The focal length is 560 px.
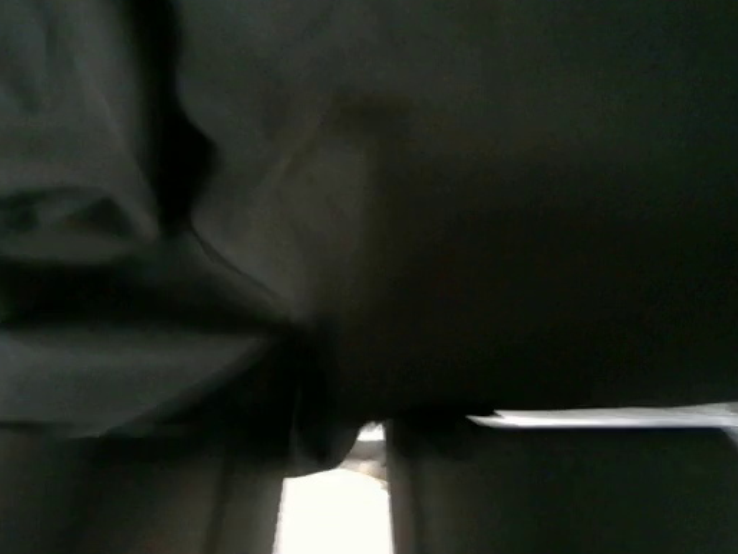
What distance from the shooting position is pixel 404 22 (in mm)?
111

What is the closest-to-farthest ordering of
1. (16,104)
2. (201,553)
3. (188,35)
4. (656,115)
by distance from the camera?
(201,553) → (656,115) → (188,35) → (16,104)

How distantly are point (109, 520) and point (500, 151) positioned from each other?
93mm

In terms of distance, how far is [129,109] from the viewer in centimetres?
15.1

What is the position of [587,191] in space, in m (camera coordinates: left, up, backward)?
(-0.041, 0.016, -0.106)

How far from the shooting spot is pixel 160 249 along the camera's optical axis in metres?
0.16

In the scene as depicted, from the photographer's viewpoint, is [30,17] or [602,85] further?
[30,17]

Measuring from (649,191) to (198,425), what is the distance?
0.09 m

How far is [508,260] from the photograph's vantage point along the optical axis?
10.9cm

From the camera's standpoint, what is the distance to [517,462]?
34 millimetres

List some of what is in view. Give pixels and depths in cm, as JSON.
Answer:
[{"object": "shorts", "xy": [478, 125], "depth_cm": 11.3}]

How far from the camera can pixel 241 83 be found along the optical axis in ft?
0.45

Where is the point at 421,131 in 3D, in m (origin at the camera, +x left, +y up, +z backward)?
(-0.011, 0.031, -0.119)

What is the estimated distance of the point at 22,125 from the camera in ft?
0.56

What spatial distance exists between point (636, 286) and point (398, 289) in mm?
45

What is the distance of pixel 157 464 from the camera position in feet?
0.16

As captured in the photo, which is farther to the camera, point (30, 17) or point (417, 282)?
point (30, 17)

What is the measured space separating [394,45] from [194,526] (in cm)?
9.6
